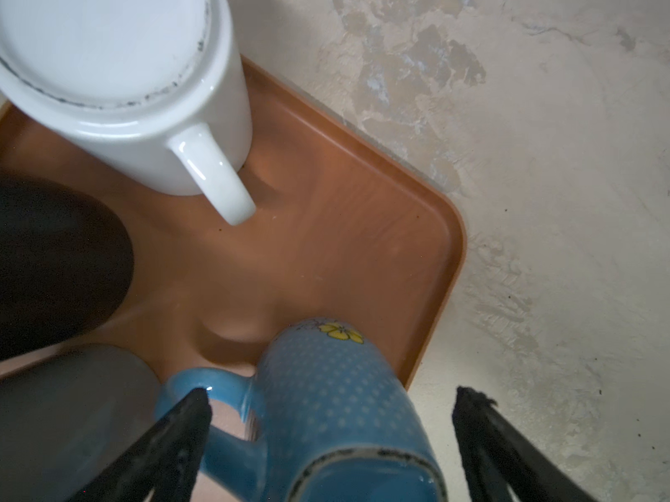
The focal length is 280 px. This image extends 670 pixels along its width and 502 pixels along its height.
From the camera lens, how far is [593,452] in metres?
0.220

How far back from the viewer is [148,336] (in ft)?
0.536

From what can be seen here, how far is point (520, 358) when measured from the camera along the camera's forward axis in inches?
8.36

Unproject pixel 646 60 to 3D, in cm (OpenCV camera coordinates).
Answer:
(27.7, -15.9, 25.1)

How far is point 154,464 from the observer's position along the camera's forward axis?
0.219ft

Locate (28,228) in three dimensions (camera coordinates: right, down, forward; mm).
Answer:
(-107, -7, 97)

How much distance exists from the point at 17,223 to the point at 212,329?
9.8cm

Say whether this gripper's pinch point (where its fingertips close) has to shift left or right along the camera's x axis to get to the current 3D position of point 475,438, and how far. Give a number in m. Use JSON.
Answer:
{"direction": "right", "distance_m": 0.043}

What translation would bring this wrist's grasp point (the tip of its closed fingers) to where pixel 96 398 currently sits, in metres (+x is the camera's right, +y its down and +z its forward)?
(-0.099, 0.009, 0.024)

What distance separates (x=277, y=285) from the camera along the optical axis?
0.179 metres

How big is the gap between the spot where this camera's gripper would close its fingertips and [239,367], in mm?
97

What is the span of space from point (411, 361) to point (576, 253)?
0.162 meters

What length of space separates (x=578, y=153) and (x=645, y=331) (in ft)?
0.486

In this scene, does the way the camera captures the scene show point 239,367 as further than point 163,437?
Yes

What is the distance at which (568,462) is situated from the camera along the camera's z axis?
0.216 metres

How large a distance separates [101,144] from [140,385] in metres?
0.114

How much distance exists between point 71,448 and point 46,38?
0.128 metres

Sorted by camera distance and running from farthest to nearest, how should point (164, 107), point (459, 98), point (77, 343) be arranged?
point (459, 98), point (77, 343), point (164, 107)

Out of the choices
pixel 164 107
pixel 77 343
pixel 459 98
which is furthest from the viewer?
pixel 459 98

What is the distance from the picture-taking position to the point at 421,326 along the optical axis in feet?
0.629

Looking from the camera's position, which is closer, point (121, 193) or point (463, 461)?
point (463, 461)

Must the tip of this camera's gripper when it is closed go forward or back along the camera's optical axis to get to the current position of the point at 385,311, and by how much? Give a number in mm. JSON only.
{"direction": "forward", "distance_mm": 96}

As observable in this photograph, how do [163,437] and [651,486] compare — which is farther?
[651,486]

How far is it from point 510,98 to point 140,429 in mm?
312

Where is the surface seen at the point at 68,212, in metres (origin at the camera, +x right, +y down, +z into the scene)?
(-0.115, -0.016, 0.121)

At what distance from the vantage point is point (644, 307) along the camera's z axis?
237 millimetres

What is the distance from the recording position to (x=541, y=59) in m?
0.230
